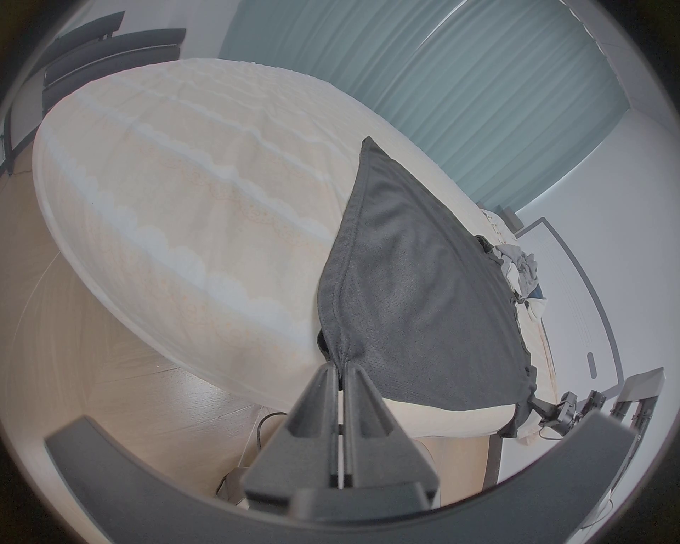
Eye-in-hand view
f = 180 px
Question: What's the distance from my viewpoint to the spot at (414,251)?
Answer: 201 millimeters

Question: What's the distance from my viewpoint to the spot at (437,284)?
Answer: 199 millimeters

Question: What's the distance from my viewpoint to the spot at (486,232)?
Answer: 784 millimeters

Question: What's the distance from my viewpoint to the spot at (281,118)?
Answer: 216 millimeters

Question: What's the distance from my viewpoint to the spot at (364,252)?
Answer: 153 millimeters

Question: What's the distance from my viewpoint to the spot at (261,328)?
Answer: 94 millimeters

